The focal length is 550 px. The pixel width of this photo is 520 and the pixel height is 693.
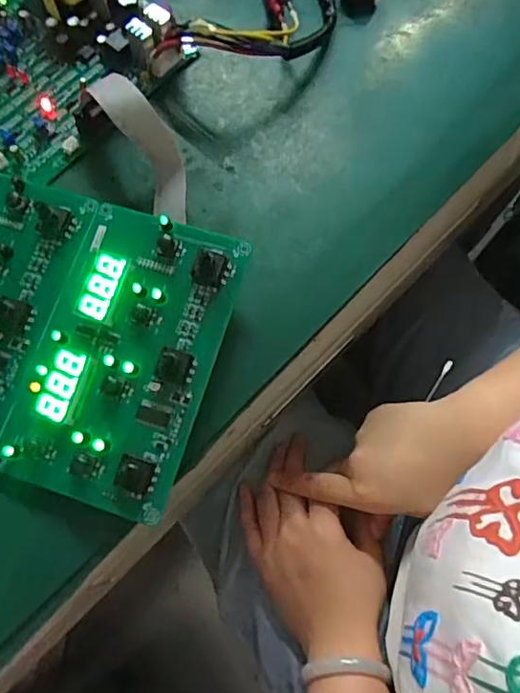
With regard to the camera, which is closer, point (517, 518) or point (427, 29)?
point (517, 518)

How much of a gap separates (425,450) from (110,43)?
37.1cm

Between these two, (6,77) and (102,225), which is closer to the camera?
(102,225)

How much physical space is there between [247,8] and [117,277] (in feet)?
0.918

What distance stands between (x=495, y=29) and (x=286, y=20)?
0.575 feet

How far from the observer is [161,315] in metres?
0.319

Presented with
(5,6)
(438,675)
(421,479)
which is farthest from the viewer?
(5,6)

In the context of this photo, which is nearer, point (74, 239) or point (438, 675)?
point (438, 675)

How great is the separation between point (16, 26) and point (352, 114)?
267 millimetres

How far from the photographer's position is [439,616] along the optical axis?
0.258 m

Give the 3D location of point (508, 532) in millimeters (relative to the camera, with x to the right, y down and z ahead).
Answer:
(112, 83, 257)

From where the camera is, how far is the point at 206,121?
393 millimetres

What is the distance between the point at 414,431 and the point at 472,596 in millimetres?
153

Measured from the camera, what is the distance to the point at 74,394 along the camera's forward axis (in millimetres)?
303

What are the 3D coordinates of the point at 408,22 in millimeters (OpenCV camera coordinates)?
(120, -263, 421)

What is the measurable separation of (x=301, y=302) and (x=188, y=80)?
195mm

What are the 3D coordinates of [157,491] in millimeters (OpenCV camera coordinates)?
(-56, 77, 302)

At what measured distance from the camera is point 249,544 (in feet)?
1.418

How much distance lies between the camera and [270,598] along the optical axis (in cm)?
42.7

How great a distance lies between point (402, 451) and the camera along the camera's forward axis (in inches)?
15.16

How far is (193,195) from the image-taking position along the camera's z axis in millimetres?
368

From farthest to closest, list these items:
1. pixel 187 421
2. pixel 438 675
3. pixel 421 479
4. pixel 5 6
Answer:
pixel 5 6 → pixel 421 479 → pixel 187 421 → pixel 438 675

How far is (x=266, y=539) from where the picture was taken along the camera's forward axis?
1.393 ft
